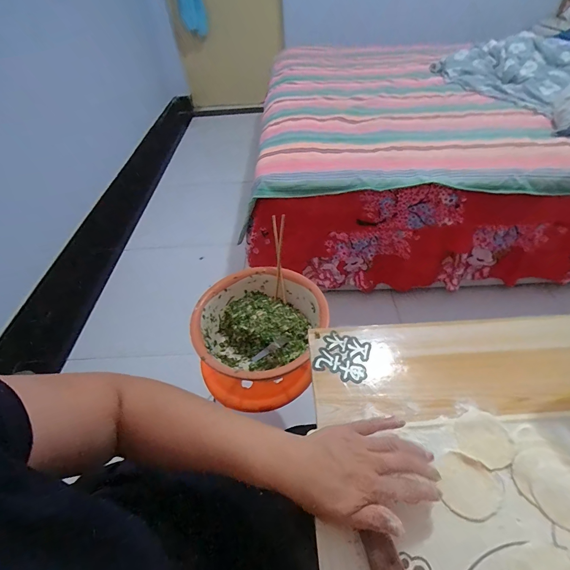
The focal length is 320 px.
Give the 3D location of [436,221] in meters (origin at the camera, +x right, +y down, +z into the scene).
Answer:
(0.484, -0.202, 1.010)

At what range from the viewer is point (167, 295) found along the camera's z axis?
154.4 centimetres

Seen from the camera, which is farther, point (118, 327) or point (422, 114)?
point (118, 327)

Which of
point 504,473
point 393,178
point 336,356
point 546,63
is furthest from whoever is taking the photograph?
point 546,63

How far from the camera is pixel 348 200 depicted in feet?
3.137

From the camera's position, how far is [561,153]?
970mm

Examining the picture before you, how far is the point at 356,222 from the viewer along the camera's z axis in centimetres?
101.4

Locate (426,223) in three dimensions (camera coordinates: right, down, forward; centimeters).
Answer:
(45.3, -19.6, 101.7)

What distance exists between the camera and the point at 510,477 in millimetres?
350

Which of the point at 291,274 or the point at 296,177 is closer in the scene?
the point at 291,274

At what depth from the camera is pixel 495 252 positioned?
108.9cm

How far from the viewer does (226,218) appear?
62.54 inches

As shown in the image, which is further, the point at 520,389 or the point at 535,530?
the point at 520,389

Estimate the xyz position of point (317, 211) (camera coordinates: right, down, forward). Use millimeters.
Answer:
(101, -226, 977)

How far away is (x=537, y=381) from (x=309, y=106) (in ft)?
4.078

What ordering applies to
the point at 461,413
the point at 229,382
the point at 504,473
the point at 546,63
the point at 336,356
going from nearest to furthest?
the point at 504,473 < the point at 461,413 < the point at 336,356 < the point at 229,382 < the point at 546,63

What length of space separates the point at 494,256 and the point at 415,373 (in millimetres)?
875

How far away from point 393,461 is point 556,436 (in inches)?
8.84

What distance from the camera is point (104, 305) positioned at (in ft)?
5.204

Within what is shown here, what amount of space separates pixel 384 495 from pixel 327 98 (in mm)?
1502

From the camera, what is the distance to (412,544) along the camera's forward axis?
1.036ft

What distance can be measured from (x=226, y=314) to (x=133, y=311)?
3.317 feet

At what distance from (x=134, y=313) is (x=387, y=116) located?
143.9cm
